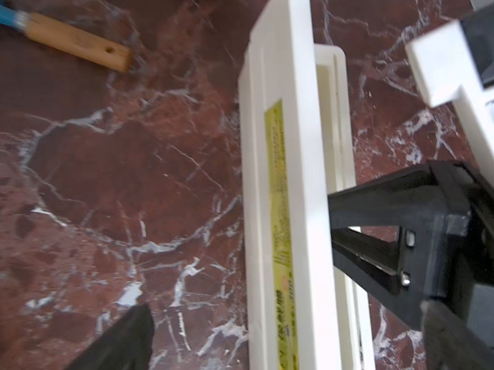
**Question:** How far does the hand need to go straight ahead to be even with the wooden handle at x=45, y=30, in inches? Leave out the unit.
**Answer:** 8.3

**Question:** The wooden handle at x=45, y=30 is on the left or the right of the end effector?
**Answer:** left

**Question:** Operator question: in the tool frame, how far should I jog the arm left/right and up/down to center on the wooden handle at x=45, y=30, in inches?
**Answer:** left 8.0 and up 2.1

